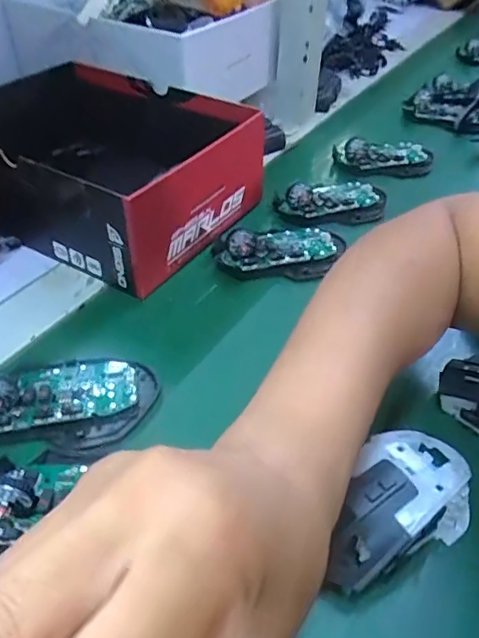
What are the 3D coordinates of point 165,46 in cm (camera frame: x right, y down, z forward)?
(-6.8, -25.0, 51.9)

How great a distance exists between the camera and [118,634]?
4.08 inches

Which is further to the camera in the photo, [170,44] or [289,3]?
[289,3]

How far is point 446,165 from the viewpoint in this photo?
62.1cm

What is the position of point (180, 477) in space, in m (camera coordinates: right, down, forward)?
(-0.014, 0.039, 0.133)

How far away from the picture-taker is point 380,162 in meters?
0.60

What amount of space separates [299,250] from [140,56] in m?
0.25

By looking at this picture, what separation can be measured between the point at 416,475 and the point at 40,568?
222 millimetres

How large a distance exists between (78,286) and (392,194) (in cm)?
33.4

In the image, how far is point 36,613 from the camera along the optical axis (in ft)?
0.36

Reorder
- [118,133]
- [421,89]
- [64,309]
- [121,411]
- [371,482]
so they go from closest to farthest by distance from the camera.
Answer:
[371,482] < [121,411] < [64,309] < [118,133] < [421,89]

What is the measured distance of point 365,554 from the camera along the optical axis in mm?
268

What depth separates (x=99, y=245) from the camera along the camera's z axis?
1.418ft

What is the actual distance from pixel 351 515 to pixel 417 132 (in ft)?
1.80

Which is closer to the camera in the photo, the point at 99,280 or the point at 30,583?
the point at 30,583

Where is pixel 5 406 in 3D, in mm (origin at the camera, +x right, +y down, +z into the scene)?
(-143, 54, 340)

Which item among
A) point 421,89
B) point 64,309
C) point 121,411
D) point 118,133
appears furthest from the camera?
point 421,89

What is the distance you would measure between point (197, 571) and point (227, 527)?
0.01m

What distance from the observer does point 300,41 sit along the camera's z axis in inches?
24.58

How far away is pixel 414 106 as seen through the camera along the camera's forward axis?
723 mm

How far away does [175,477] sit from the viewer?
13.3 cm

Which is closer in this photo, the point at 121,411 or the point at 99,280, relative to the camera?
the point at 121,411

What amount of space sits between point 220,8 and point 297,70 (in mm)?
113
